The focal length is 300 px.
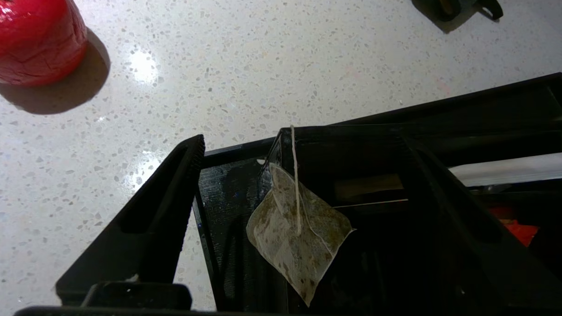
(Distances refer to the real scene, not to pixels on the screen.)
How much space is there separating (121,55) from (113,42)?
0.045ft

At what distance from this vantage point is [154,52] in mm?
224

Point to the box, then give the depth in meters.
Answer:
(340, 131), 0.138 meters

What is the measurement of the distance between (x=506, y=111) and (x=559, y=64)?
102 millimetres

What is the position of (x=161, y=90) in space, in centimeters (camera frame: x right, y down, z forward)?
(-8.9, -5.0, 21.6)

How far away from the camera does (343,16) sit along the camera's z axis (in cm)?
26.6

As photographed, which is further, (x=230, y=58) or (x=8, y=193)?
(x=230, y=58)

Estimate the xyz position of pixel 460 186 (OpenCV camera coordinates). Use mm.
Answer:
(56, 9, 92)

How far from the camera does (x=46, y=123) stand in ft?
0.641

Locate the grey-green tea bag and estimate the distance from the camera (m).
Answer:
(298,234), 0.116 m

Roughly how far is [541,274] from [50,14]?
0.811 ft

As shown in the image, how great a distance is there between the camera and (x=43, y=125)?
195 millimetres

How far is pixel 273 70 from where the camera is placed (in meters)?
0.237

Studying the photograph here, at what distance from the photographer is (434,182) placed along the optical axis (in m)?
0.094

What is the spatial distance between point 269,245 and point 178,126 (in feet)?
0.424

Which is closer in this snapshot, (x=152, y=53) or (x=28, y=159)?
(x=28, y=159)

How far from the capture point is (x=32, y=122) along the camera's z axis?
0.636 feet

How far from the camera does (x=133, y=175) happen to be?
196 millimetres
